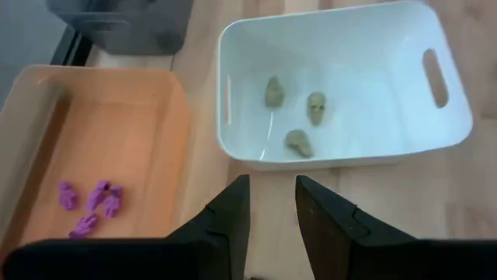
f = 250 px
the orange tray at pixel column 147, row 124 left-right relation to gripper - Left.
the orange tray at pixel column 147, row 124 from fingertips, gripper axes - Left: 5.4 inches, down: 1.1 inches, forward: 7.9 inches.
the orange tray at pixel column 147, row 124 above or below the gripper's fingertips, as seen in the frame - Above.
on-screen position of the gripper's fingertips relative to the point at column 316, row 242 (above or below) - Above.
